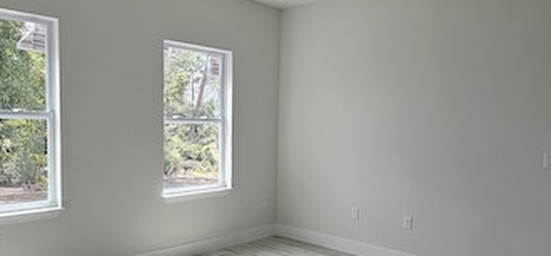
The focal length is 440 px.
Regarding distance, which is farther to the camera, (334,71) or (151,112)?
(334,71)

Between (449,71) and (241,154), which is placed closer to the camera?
(449,71)

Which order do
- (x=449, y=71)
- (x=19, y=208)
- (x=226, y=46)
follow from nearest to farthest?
(x=19, y=208) → (x=449, y=71) → (x=226, y=46)

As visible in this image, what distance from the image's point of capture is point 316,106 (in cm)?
503

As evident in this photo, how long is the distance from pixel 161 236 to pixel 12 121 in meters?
1.66

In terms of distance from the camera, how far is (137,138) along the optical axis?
158 inches

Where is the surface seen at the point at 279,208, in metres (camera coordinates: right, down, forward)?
(0.05, 1.00, 5.40)

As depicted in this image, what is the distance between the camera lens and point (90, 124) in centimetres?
368

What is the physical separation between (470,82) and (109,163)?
10.5 feet

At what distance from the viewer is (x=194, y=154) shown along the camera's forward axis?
4.62 metres

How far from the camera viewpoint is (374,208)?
4511mm

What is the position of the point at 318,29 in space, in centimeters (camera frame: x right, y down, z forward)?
(47, -108, 498)

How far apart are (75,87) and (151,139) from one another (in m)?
0.82

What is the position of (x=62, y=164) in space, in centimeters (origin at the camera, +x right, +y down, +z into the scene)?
(-170, 30, 351)

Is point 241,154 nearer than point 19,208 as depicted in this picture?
No

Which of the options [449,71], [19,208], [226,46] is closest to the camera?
[19,208]

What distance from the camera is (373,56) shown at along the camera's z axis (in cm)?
453

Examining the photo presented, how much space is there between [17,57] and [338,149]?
3.12 m

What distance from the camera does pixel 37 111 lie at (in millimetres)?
3450

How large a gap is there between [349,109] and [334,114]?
202 millimetres

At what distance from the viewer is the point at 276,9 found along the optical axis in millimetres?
5303

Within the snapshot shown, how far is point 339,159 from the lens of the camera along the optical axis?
4.83 meters

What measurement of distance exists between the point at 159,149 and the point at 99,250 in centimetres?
104
